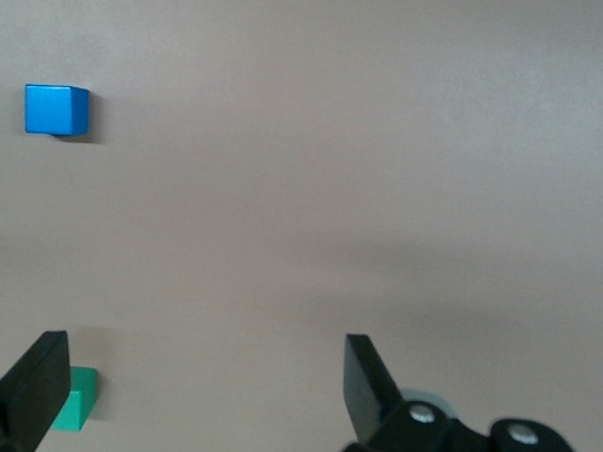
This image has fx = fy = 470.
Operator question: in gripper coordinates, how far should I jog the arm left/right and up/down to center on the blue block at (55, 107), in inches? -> Left: 7.1 inches / up: 3.6 inches
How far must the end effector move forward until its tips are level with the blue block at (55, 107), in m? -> 0.333 metres
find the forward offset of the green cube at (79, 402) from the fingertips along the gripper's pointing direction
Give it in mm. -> 329 millimetres
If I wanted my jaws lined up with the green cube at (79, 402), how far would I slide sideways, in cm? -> Left: 16.8 centimetres
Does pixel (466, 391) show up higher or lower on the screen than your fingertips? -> Lower
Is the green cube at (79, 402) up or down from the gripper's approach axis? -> Down
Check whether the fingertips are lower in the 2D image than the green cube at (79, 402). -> No
